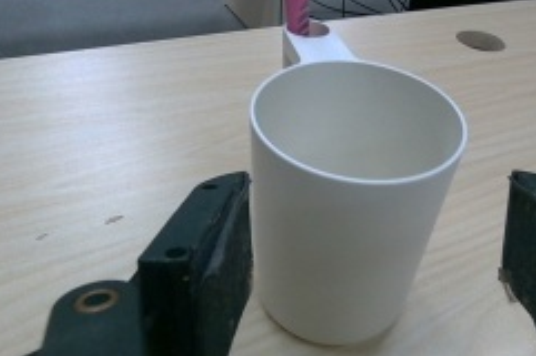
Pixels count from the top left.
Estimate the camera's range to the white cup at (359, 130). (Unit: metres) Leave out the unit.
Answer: 0.208
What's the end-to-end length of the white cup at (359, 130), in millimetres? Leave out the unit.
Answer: 113
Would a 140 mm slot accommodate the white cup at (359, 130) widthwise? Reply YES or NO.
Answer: YES
